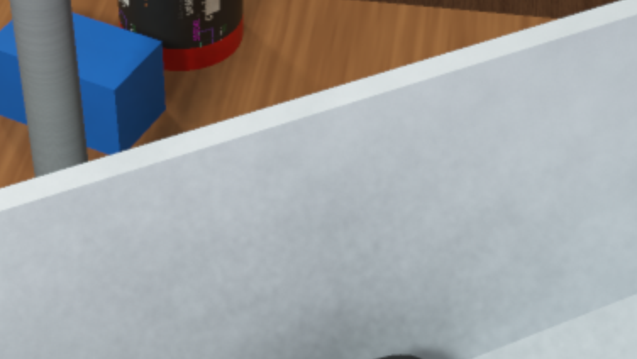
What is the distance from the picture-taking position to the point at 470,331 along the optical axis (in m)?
0.591

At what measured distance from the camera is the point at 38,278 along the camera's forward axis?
451mm

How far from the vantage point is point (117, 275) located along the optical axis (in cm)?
46.8

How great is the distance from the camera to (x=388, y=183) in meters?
0.505

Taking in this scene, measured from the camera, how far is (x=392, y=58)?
2.523 ft

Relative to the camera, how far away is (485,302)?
1.913 ft

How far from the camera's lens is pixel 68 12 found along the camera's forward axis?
0.504 m

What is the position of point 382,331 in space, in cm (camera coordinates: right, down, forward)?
(2.6, 6.1, 56.1)

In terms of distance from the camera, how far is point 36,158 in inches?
21.49

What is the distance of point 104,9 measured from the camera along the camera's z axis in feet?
2.615
